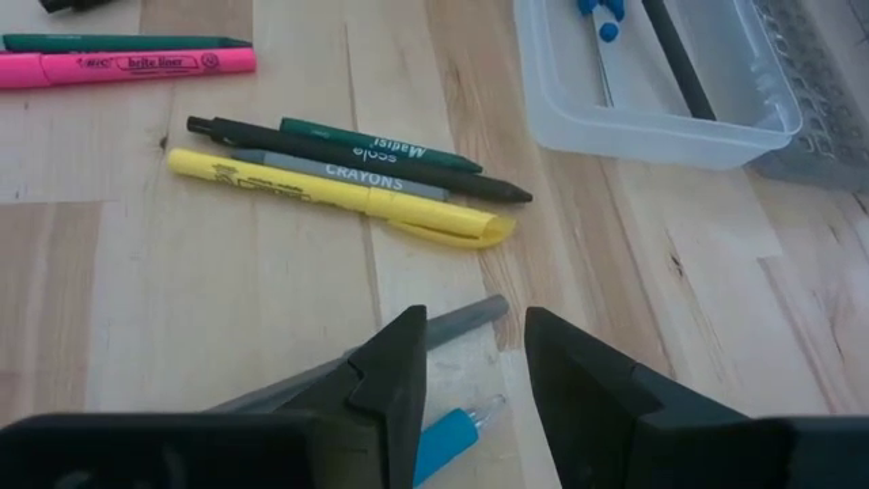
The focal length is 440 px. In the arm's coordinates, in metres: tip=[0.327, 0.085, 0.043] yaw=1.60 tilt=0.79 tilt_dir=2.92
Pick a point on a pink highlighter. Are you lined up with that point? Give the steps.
Pink highlighter: pixel (129, 65)
Going straight down, the gripper lands at: (425, 360)
Offset right in the picture ≈ -0.122 m
Offset up in the picture ≈ 0.108 m
Picture right, in the arm's axes = (cos(yaw), sin(yaw)) = (cos(1.60), sin(1.60)) = (-0.029, 1.000)
Picture up, in the arm's axes = (-sin(yaw), cos(yaw)) = (-1.000, -0.029)
Move = offset right · picture right + offset up · picture up = -0.122 · (-0.029, 1.000) + 0.108 · (-1.000, -0.029) = (-0.104, -0.125) m
New position = tip + move = (0.327, 0.085) + (-0.104, -0.125) = (0.223, -0.040) m
Length of the move = √((-0.104)² + (-0.125)²) = 0.163 m
Lined up (within 0.02 m)? 0.163 ≥ 0.02, so no
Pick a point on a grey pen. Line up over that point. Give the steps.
Grey pen: pixel (465, 319)
Going straight down, the gripper lands at: (425, 360)
Offset right in the picture ≈ 0.014 m
Offset up in the picture ≈ 0.016 m
Picture right, in the arm's axes = (cos(yaw), sin(yaw)) = (cos(1.60), sin(1.60)) = (-0.029, 1.000)
Picture up, in the arm's axes = (-sin(yaw), cos(yaw)) = (-1.000, -0.029)
Move = offset right · picture right + offset up · picture up = 0.014 · (-0.029, 1.000) + 0.016 · (-1.000, -0.029) = (-0.016, 0.014) m
New position = tip + move = (0.327, 0.085) + (-0.016, 0.014) = (0.311, 0.099) m
Length of the move = √((-0.016)² + 0.014²) = 0.021 m
Lined up before moving (within 0.02 m)? 0.021 ≥ 0.02, so no
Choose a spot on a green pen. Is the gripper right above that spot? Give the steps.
Green pen: pixel (382, 147)
Going straight down, the gripper lands at: (425, 360)
Offset right in the picture ≈ -0.021 m
Offset up in the picture ≈ 0.087 m
Picture right, in the arm's axes = (cos(yaw), sin(yaw)) = (cos(1.60), sin(1.60)) = (-0.029, 1.000)
Picture up, in the arm's axes = (-sin(yaw), cos(yaw)) = (-1.000, -0.029)
Move = offset right · picture right + offset up · picture up = -0.021 · (-0.029, 1.000) + 0.087 · (-1.000, -0.029) = (-0.086, -0.024) m
New position = tip + move = (0.327, 0.085) + (-0.086, -0.024) = (0.241, 0.061) m
Length of the move = √((-0.086)² + (-0.024)²) = 0.089 m
Lined up (within 0.02 m)? 0.089 ≥ 0.02, so no
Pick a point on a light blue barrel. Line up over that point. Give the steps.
Light blue barrel: pixel (448, 435)
Going straight down, the gripper lands at: (425, 360)
Offset right in the picture ≈ 0.006 m
Offset up in the picture ≈ -0.026 m
Picture right, in the arm's axes = (cos(yaw), sin(yaw)) = (cos(1.60), sin(1.60)) = (-0.029, 1.000)
Picture up, in the arm's axes = (-sin(yaw), cos(yaw)) = (-1.000, -0.029)
Move = offset right · picture right + offset up · picture up = 0.006 · (-0.029, 1.000) + (-0.026) · (-1.000, -0.029) = (0.026, 0.007) m
New position = tip + move = (0.327, 0.085) + (0.026, 0.007) = (0.353, 0.092) m
Length of the move = √(0.026² + 0.007²) = 0.027 m
Lined up before moving (within 0.02 m)? 0.027 ≥ 0.02, so no
